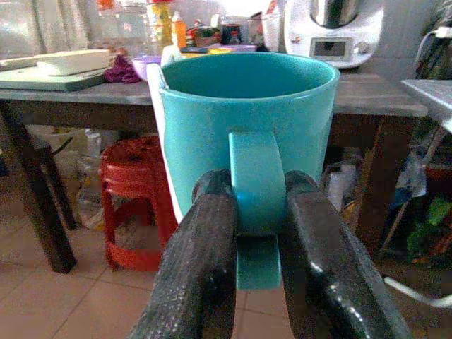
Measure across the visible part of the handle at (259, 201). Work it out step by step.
Physical size ≈ 5.0 cm
Endpoints: (255, 132), (264, 288)
Size in pixels = sqrt((264 - 255)^2 + (288 - 132)^2) = 156 px
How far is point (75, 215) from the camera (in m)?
1.359
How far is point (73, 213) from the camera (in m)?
1.354
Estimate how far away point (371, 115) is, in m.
0.557
